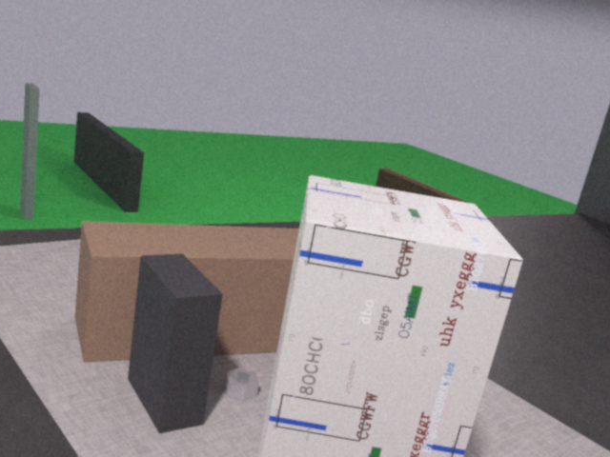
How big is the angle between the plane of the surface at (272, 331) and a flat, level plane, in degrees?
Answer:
90
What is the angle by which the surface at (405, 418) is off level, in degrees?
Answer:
90
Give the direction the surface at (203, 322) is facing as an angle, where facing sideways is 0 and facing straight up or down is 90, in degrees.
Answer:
0
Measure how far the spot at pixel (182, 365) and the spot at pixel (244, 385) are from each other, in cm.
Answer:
6
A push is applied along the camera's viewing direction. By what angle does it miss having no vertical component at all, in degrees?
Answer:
17
